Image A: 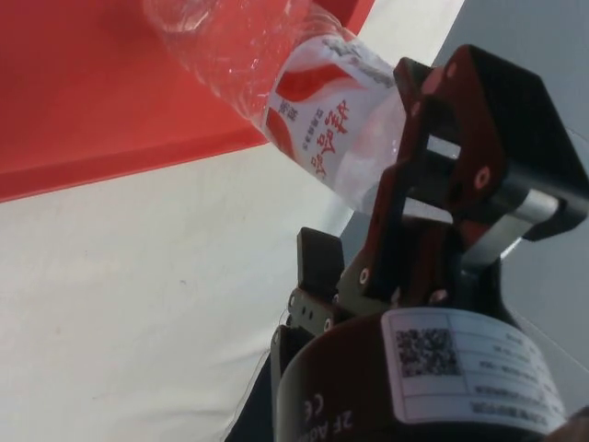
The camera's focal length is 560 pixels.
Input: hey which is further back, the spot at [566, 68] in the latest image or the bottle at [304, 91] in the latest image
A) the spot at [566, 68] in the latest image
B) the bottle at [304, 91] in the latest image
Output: A
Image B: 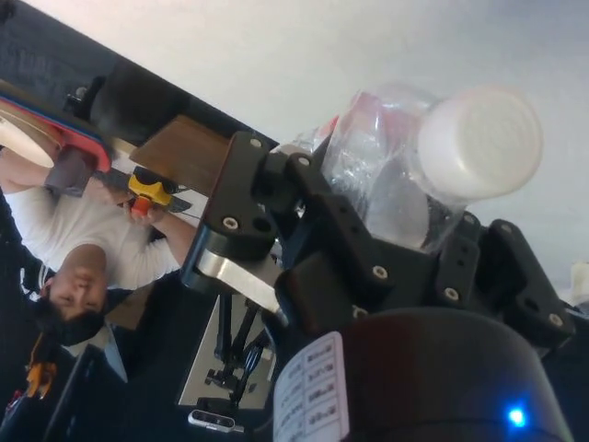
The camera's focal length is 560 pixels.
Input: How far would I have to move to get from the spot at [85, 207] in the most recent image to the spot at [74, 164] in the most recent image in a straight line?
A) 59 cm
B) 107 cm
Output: A
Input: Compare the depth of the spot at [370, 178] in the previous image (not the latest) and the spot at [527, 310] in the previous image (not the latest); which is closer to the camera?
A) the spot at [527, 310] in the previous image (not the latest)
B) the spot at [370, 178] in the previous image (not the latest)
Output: B
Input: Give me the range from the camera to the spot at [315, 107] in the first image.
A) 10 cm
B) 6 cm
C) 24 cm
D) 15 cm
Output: C
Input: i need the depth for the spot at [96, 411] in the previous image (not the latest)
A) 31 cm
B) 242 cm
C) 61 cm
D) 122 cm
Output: C
